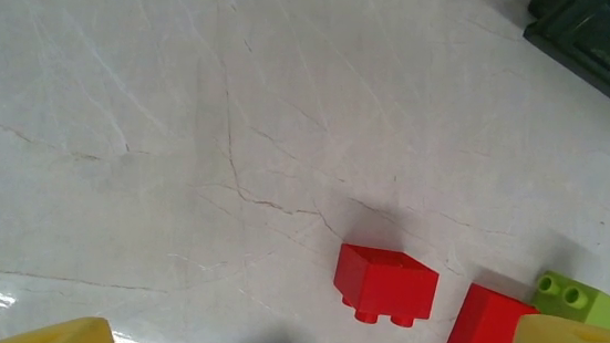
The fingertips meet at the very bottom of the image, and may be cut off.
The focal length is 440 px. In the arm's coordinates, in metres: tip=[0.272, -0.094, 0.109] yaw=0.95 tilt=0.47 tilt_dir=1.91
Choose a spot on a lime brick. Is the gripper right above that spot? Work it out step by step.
Lime brick: pixel (579, 298)
Where the gripper would land: (247, 244)
Error right in the image ~ 0.144 m
Error up in the image ~ -0.028 m
Image right, in the arm's axes = (cos(yaw), sin(yaw)) = (cos(0.95), sin(0.95)) = (0.582, 0.813)
Image up, in the arm's axes = (-sin(yaw), cos(yaw)) = (-0.813, 0.582)
Move = error right * image right + error up * image up = 0.144 * (0.582, 0.813) + (-0.028) * (-0.813, 0.582) = (0.107, 0.101) m
New position = tip + move = (0.272, -0.094) + (0.107, 0.101) = (0.379, 0.007) m
Distance to move = sqrt(0.107**2 + 0.101**2) = 0.147 m
Lined up (within 0.02 m)? 0.147 >= 0.02, so no
